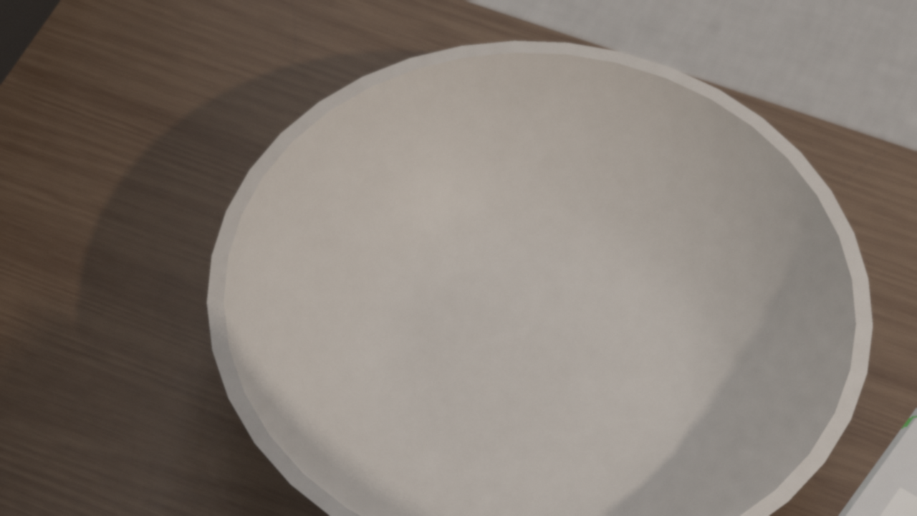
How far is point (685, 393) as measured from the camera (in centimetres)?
46.9

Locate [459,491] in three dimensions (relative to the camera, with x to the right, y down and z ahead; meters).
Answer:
(0.000, 0.043, 0.454)

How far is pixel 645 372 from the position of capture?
1.546 feet

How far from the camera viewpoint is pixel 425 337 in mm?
475

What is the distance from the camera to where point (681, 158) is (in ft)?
1.583

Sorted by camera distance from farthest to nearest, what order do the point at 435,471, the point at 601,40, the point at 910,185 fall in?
the point at 601,40, the point at 910,185, the point at 435,471

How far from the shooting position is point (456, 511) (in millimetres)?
450

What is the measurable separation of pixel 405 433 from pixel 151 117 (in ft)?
0.314

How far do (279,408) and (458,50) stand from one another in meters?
0.083

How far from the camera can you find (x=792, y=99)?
1.726 metres

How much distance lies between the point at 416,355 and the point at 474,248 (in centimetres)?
2.8

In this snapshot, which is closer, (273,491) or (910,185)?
(273,491)

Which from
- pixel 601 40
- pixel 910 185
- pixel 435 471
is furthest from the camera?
pixel 601 40

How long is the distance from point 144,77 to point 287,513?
111mm

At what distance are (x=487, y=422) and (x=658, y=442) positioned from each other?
32 millimetres

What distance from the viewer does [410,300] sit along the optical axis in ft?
1.574

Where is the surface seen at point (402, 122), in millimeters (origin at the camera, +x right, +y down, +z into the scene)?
(-11, -26, 481)

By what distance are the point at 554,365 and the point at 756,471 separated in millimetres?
48

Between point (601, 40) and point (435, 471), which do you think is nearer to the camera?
point (435, 471)

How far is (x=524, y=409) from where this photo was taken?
46.5cm

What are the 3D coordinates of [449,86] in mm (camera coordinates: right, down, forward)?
(-2, -34, 482)

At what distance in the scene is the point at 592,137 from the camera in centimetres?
48.7

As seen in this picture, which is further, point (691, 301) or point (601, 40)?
point (601, 40)
